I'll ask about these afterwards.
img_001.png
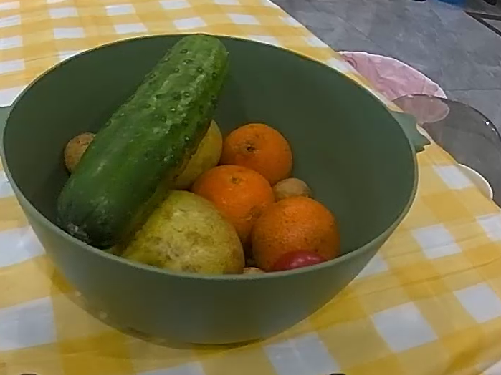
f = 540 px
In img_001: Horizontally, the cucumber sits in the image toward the left.
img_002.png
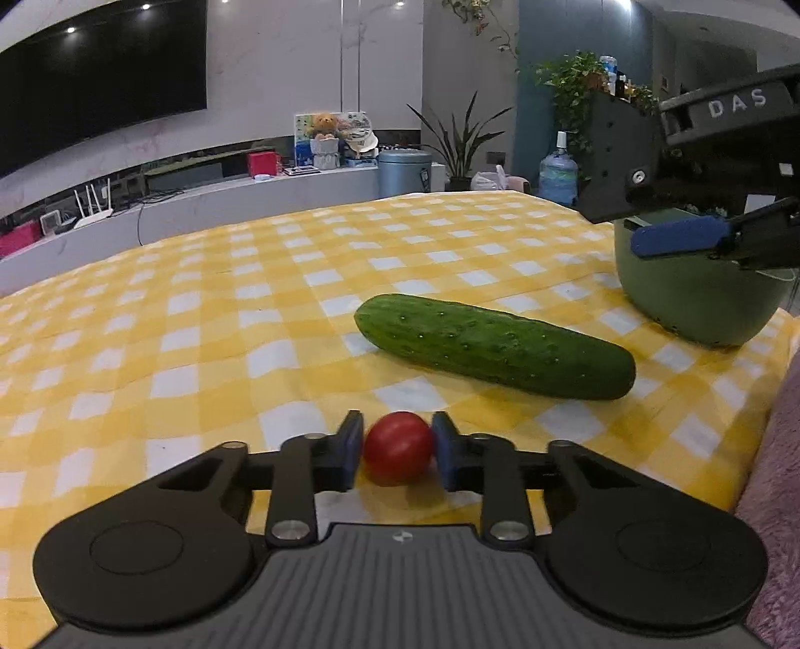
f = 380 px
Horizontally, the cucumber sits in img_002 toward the right.
